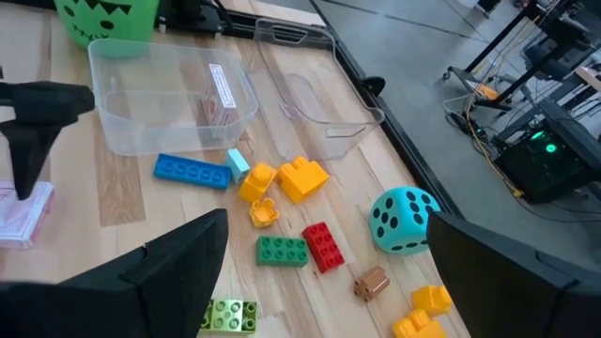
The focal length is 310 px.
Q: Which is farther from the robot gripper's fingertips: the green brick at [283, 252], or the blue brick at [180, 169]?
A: blue brick
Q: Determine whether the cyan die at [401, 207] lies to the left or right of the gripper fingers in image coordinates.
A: right
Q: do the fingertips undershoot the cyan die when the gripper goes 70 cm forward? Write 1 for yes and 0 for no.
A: 0
